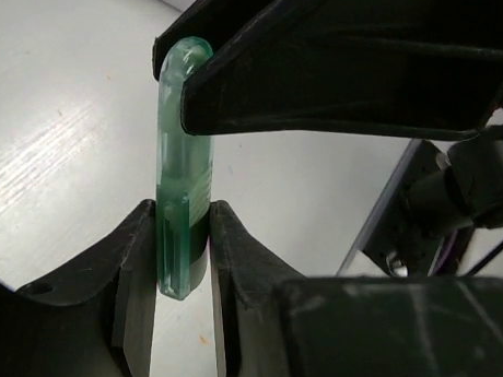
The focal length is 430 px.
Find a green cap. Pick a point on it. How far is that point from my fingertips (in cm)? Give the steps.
Where the fingertips would meet: pixel (184, 206), depth ≈ 14.9 cm
Green cap: pixel (182, 143), depth ≈ 12.2 cm
Ahead = object depth − fingertip depth = 12.2 − 14.9 = -2.7 cm
Right of the fingertips ≈ 0.0 cm
Down from the fingertips ≈ -2.1 cm
Total distance = √(ahead² + right² + down²) = √((-2.7)² + 0.0² + (-2.1)²) = 3.4 cm
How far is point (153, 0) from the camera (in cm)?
46.5
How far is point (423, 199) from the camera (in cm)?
43.7
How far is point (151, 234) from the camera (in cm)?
13.0
